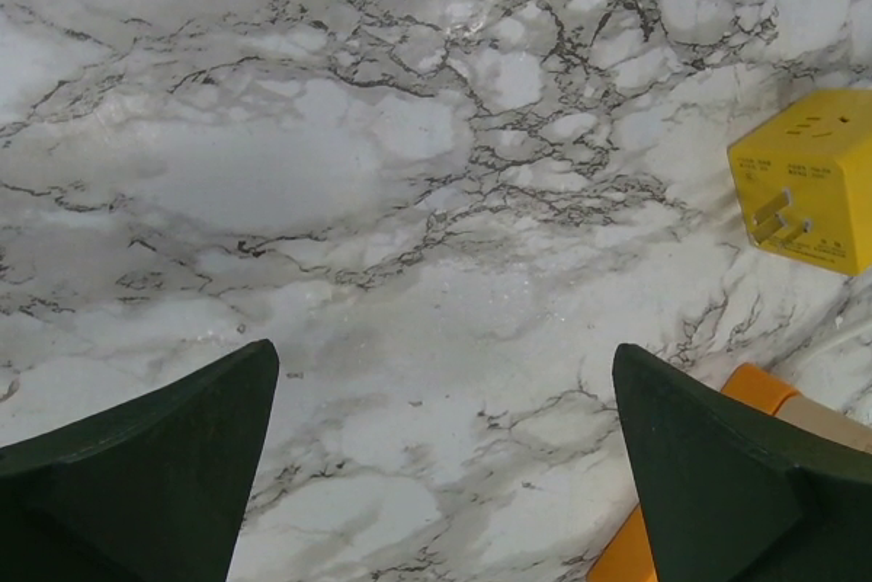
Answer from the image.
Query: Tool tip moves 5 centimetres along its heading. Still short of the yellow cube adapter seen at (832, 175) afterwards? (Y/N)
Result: Y
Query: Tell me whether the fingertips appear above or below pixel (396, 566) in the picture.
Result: above
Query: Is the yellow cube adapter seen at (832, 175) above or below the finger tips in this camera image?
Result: above
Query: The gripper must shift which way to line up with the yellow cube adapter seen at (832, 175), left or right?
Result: right
